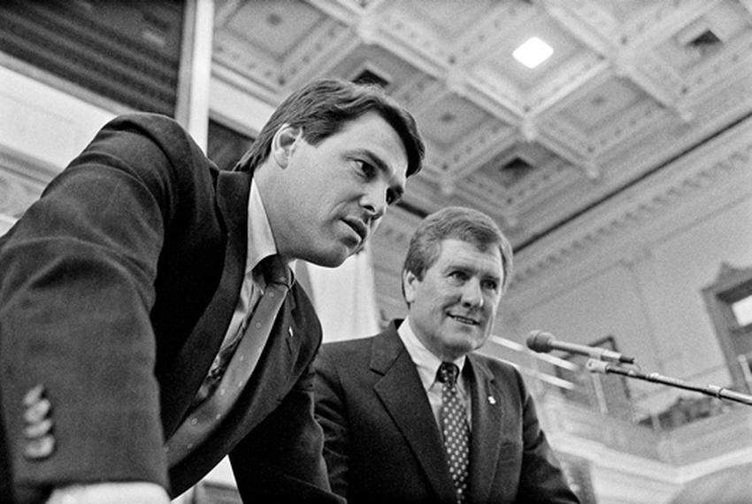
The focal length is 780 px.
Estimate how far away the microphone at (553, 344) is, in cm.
186.9
